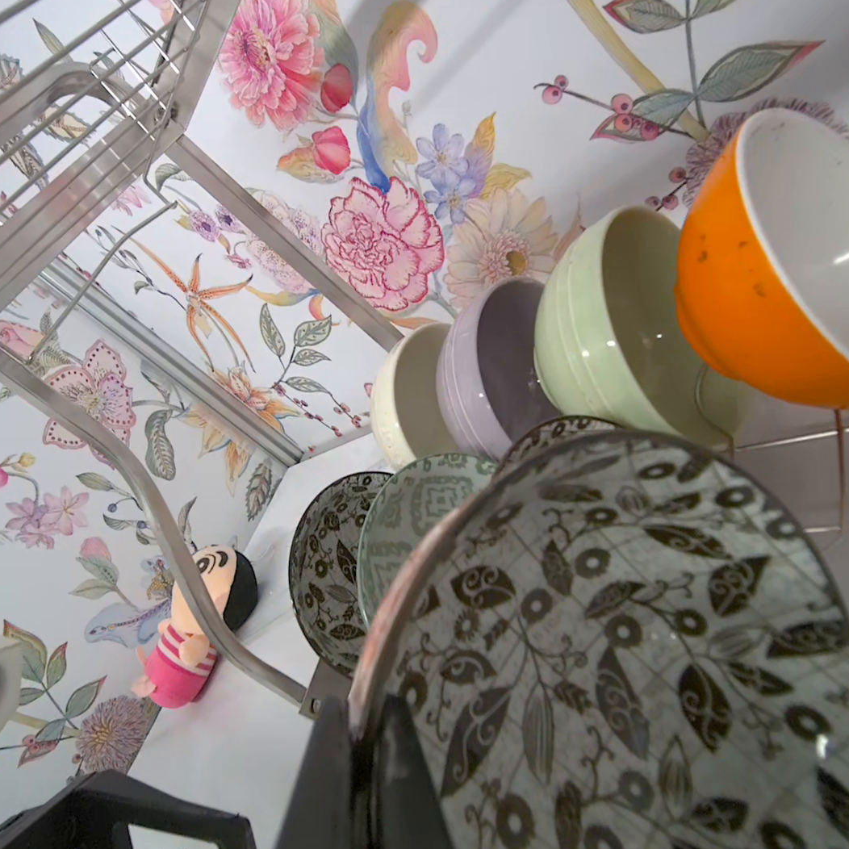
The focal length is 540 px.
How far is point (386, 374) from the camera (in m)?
0.357
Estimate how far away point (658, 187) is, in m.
0.397
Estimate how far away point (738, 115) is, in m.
0.348
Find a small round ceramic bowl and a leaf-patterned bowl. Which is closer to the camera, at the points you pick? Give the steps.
Small round ceramic bowl: pixel (772, 304), depth: about 17.7 cm
Leaf-patterned bowl: pixel (616, 650), depth: about 14.6 cm
Compare the depths: 14.6 < 17.7
Closer: leaf-patterned bowl
